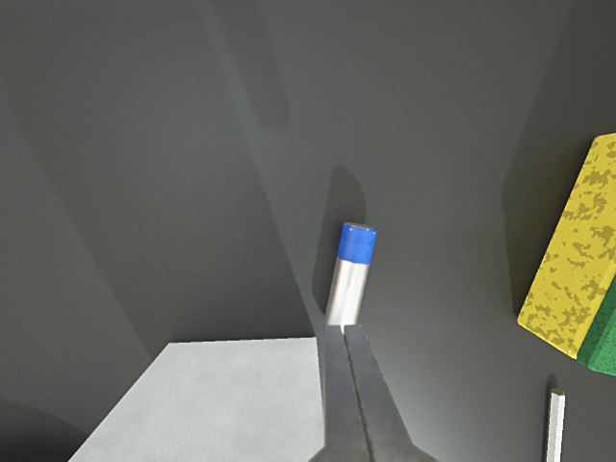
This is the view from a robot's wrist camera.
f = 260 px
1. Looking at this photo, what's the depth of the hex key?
13.4 centimeters
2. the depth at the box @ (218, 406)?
8.8 centimeters
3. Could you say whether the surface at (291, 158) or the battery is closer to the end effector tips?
the battery
